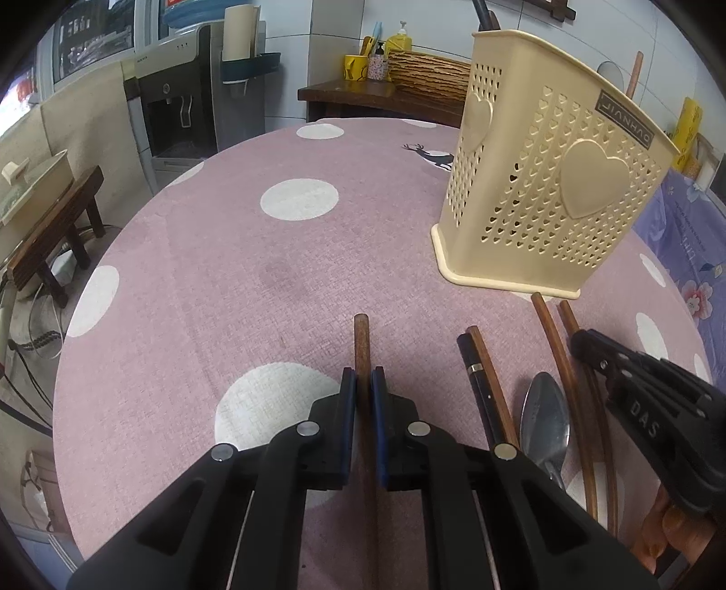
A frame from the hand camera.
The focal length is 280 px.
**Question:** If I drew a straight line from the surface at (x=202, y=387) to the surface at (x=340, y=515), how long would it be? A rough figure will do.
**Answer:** 0.09m

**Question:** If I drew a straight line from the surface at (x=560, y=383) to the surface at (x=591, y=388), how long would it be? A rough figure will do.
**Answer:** 0.03m

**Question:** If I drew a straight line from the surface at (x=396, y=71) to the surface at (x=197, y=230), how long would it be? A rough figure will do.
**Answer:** 0.75m

